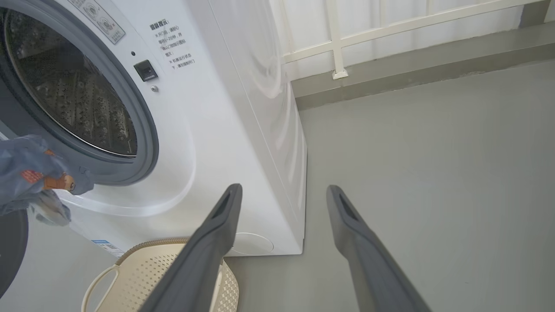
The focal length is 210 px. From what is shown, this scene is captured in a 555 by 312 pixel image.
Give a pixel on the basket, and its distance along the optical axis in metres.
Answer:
[141,273], 0.486 metres

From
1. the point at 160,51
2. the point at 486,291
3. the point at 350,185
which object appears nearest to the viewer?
the point at 160,51

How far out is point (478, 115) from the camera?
2.097 ft

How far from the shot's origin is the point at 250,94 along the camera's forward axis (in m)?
0.299

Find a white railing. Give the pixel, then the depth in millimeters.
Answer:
(338,39), 884 millimeters

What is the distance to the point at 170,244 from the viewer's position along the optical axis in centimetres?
45.1

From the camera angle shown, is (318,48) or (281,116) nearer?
(281,116)

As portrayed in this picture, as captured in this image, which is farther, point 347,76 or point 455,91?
point 347,76

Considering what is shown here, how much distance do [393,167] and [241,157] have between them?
1.535ft

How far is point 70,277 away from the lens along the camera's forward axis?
63.2 cm

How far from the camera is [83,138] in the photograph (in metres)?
0.435

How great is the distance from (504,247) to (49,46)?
0.981 m

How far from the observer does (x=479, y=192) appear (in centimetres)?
44.6

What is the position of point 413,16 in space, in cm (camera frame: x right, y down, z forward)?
(55.0, -57.0, 83.3)

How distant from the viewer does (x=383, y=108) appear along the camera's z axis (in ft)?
2.727

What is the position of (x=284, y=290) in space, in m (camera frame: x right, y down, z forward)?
(0.012, 0.270, 0.420)

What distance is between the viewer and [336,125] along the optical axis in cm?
83.8

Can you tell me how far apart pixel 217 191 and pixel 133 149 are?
0.254m

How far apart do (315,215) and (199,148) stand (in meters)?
0.356
